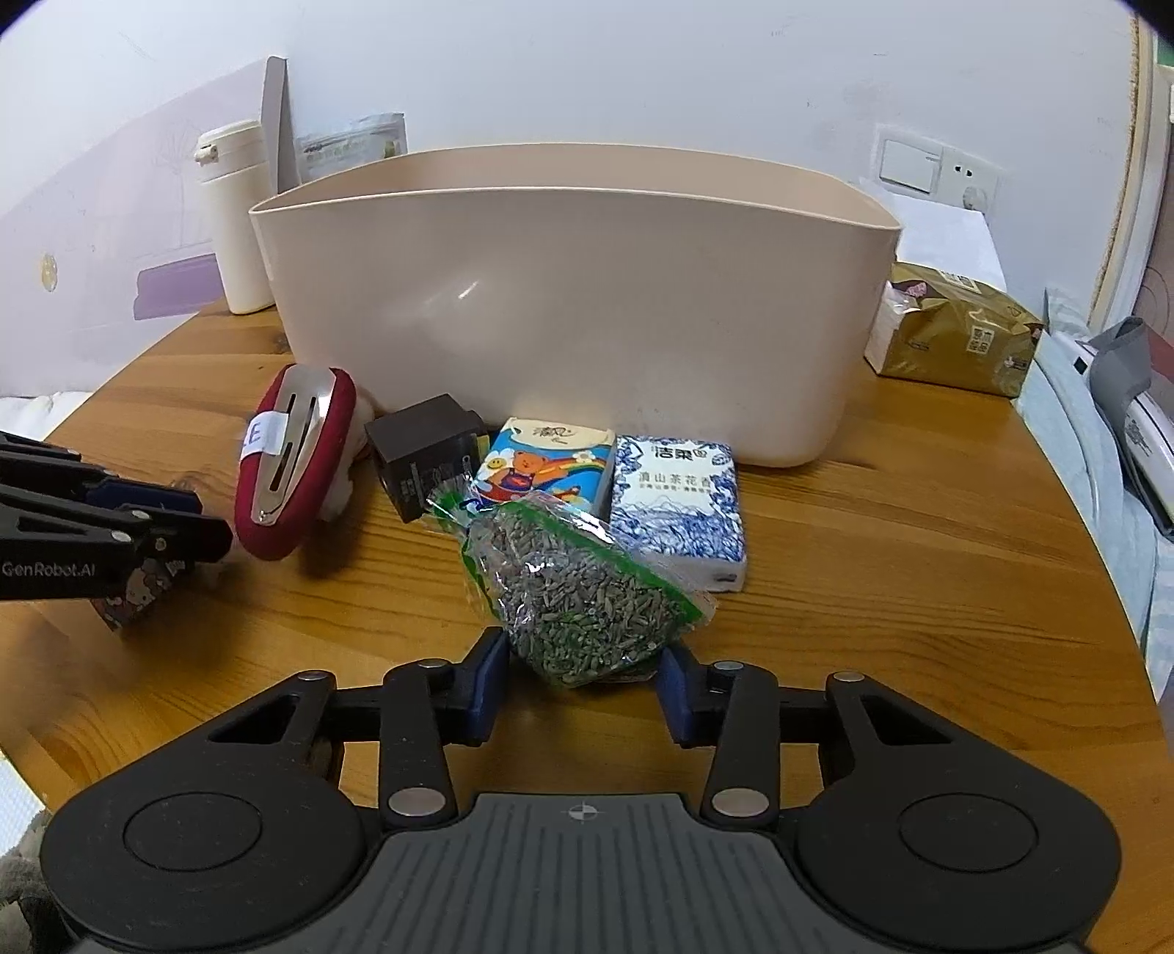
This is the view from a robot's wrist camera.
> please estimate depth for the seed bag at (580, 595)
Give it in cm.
12.1
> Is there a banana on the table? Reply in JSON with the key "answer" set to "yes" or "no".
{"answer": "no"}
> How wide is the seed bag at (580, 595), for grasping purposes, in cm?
3.6
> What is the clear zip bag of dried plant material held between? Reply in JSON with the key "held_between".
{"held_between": "the two gripper fingers"}
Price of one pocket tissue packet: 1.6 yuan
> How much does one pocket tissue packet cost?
1.6 yuan
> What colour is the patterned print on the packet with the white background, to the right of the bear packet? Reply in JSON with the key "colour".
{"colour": "blue"}
